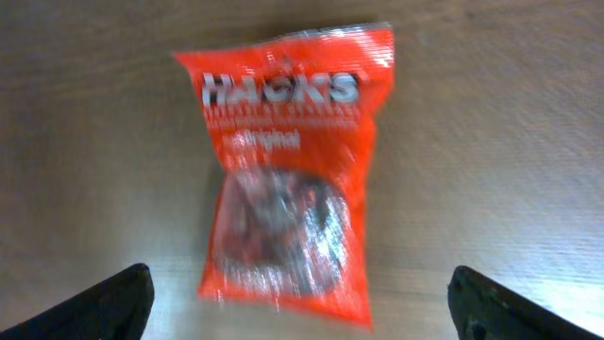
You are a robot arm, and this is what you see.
Q1. Is the closest approach of the TCP's axis to the glossy red plastic snack bag located at (293, 91) within 1 in? Write 1 for yes and 0 for no.
A1. 0

Q2. How far in the gripper's pointing direction does the glossy red plastic snack bag located at (293, 91) lie beyond the fingertips?
A2. About 3.6 in

